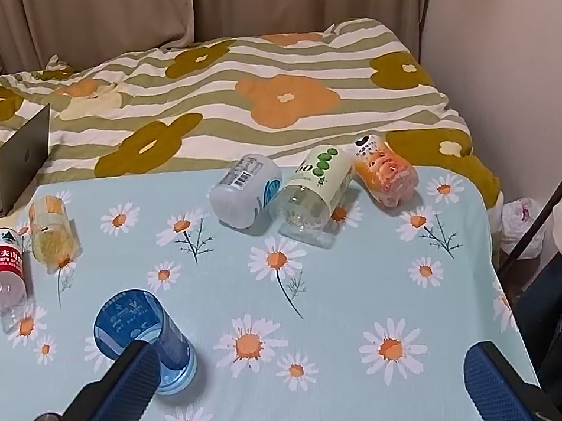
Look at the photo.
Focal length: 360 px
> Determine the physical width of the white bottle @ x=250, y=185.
59 mm
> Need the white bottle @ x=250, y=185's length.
93 mm
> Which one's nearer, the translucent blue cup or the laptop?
the translucent blue cup
